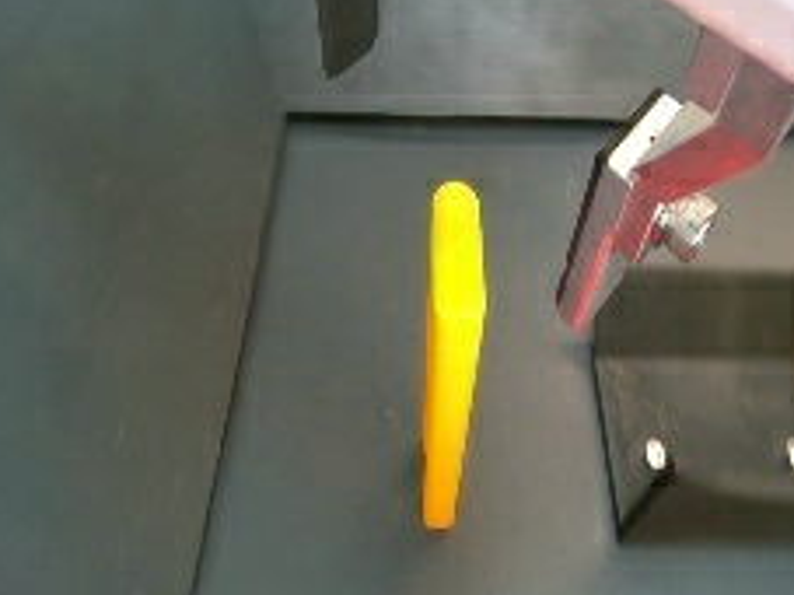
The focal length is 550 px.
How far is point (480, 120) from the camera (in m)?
0.407
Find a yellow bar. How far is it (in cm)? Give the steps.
Pixel: (456, 306)
Edges: (429, 354), (478, 356)
Size in pixels = √((478 - 429)² + (356 - 354)²) = 49 px
True size ≈ 1.5 cm
Distance = focal length · true size / size in pixels = 550 · 1.5 / 49 = 16.8 cm
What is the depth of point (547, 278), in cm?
34.8
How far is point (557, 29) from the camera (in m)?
0.392
